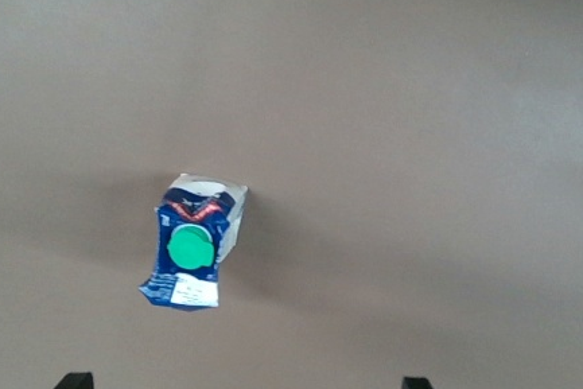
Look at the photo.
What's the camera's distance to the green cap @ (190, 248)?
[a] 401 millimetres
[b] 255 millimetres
a
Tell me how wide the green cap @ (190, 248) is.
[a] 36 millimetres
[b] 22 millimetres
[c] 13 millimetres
a
